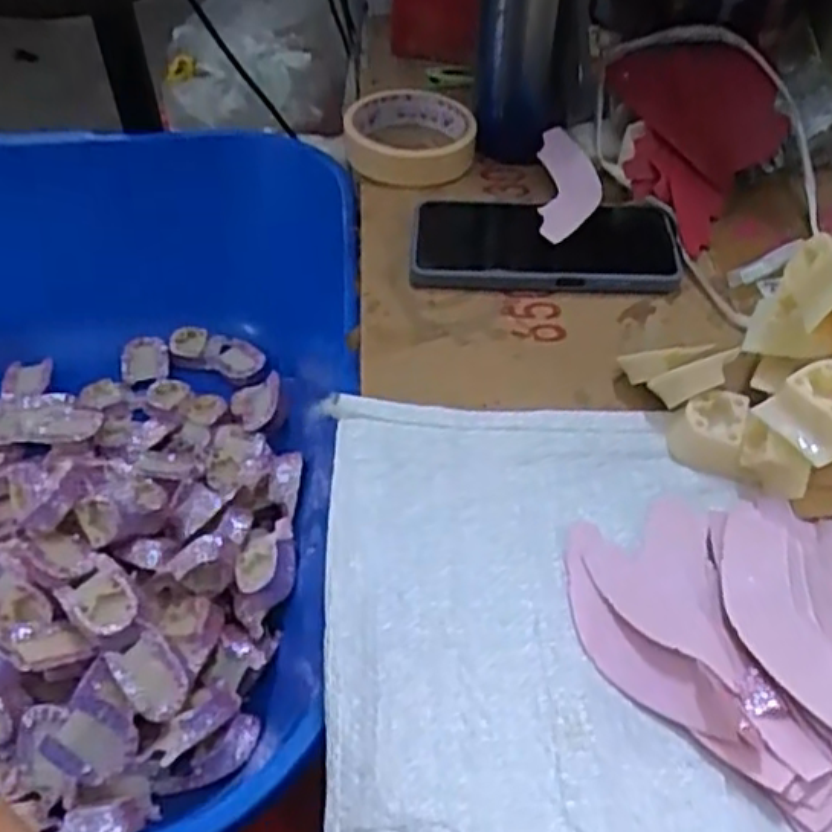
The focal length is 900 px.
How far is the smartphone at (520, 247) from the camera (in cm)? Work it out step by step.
Edges: (412, 246), (676, 249)
Physical size across the line of sight ≈ 16.7 cm
Size in the image = √((676 - 412)² + (249 - 246)²) = 264 px
Distance from the camera = focal length · physical size / size in the image = 900 · 16.7 / 264 = 56.9 cm
